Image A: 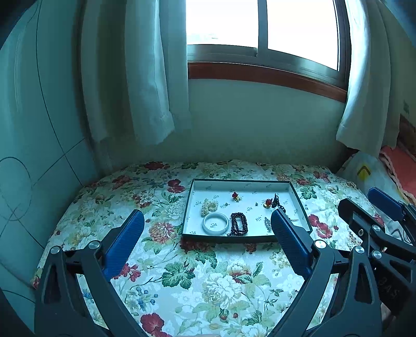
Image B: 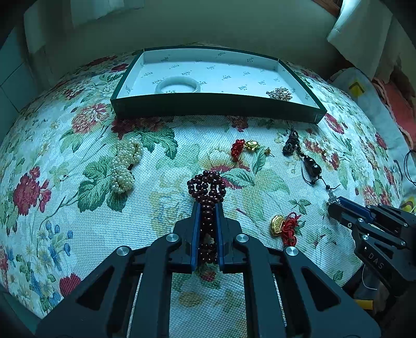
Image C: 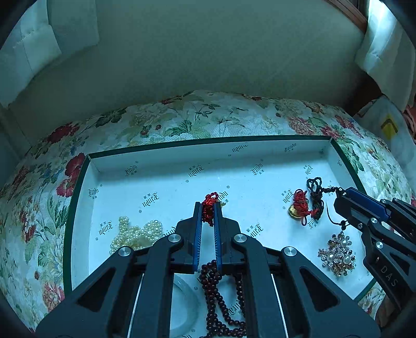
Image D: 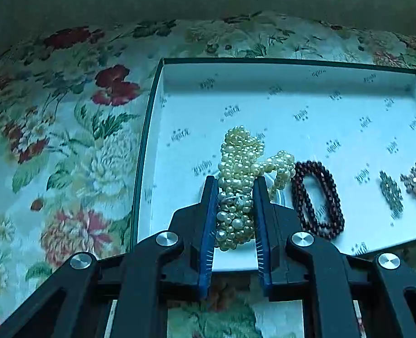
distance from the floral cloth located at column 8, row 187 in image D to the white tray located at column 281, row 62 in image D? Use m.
around 0.317 m

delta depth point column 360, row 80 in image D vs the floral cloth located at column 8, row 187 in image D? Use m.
around 0.060 m

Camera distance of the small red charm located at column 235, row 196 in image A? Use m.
around 0.474 m

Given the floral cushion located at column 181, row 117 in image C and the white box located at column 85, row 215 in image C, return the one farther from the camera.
the floral cushion

